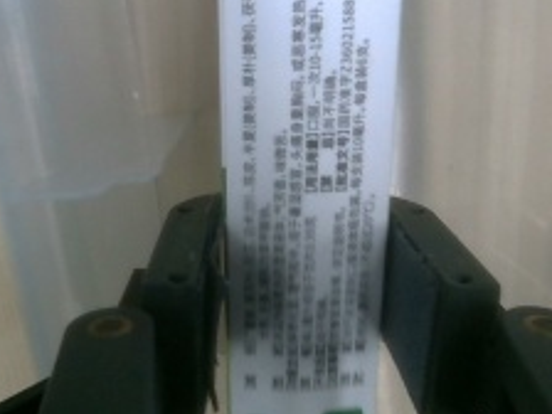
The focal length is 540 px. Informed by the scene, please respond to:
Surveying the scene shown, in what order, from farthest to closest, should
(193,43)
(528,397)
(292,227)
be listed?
(193,43) → (292,227) → (528,397)

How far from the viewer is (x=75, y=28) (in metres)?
0.165

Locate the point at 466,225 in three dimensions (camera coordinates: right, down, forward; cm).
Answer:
(6.9, 0.7, 19.8)

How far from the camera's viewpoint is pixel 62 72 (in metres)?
0.169

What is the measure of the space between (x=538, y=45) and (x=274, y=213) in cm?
13.9

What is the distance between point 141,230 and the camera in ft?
0.618

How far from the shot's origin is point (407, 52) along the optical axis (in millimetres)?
177

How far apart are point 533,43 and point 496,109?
0.078 feet

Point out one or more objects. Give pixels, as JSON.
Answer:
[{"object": "white-and-green printed carton", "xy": [309, 154]}]

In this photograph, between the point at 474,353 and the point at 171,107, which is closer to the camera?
the point at 474,353

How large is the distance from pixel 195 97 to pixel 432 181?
0.087 meters

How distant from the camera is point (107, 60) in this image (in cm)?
16.9

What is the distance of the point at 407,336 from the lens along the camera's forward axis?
83 millimetres

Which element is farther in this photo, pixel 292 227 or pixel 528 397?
pixel 292 227

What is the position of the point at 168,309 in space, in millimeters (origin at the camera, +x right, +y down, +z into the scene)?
(-15, 14, 74)

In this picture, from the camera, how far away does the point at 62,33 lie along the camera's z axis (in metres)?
0.165

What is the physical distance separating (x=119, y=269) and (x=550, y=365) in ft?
0.510

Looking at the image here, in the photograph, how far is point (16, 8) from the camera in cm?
16.2
